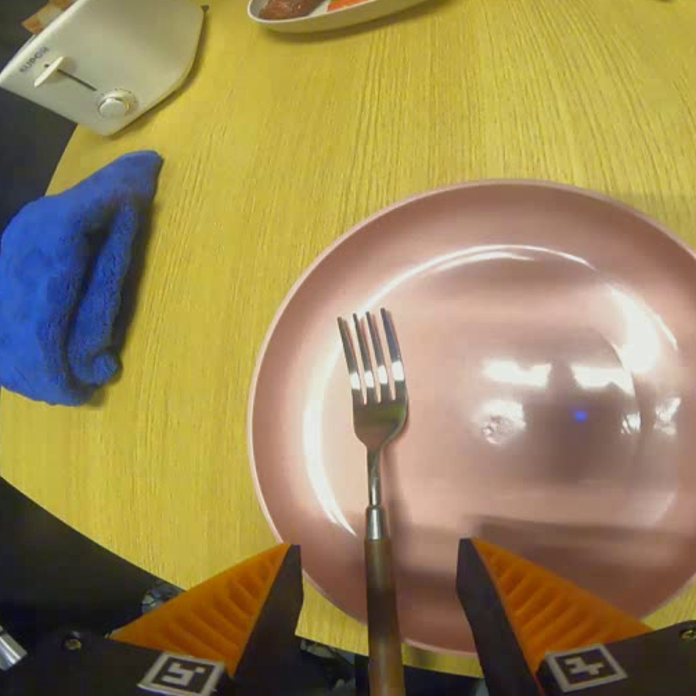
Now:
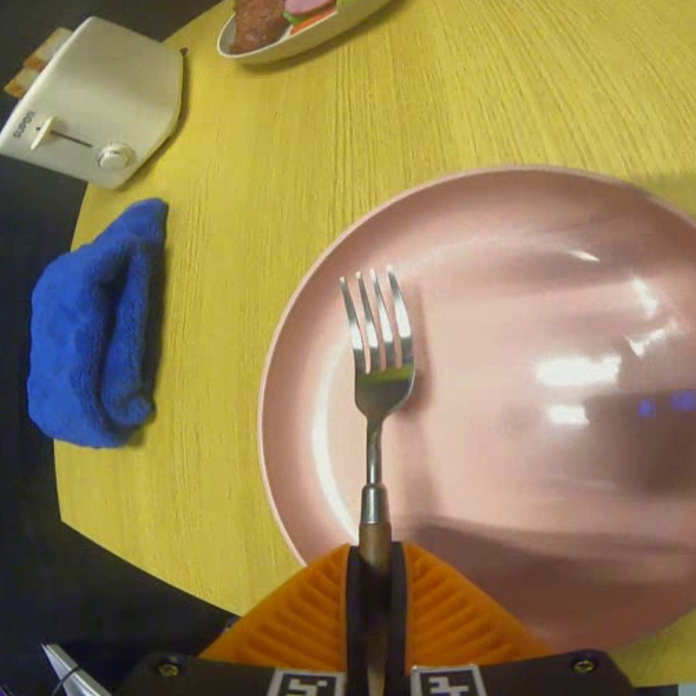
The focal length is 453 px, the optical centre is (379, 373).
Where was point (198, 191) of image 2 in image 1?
[199, 150]
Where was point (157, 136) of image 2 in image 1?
[163, 88]
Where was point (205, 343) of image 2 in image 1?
[186, 309]
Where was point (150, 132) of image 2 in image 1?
[157, 83]
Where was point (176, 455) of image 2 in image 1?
[139, 420]
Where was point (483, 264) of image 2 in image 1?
[495, 272]
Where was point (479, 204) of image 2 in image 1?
[506, 214]
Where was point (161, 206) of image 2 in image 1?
[156, 160]
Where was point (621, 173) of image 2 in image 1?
[638, 207]
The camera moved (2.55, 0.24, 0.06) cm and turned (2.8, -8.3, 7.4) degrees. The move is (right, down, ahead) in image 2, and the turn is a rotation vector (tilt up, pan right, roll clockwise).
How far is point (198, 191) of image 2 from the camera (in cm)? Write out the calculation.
In image 1: (199, 150)
Lens distortion: too large to triangulate
Depth by eye: about 28.5 cm
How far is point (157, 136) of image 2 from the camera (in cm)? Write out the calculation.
In image 1: (163, 88)
Lens distortion: too large to triangulate
Depth by eye: about 30.5 cm
